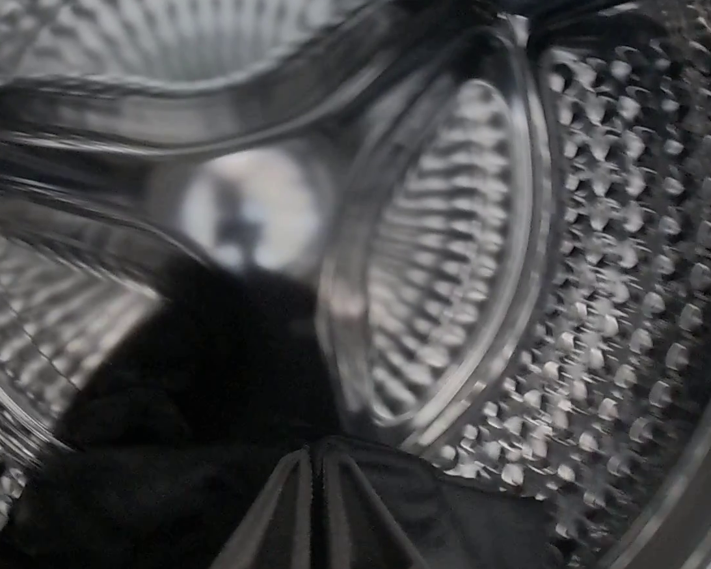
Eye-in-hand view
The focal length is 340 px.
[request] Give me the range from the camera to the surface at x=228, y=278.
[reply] Looks like 178 mm.
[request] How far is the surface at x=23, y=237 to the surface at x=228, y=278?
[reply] ~128 mm
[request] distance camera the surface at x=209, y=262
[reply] It's about 173 mm away.
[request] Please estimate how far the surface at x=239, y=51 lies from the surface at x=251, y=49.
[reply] That's roughly 7 mm.
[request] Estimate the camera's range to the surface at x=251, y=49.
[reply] 158 mm.
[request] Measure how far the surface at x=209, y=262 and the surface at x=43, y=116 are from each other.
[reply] I'd say 129 mm.
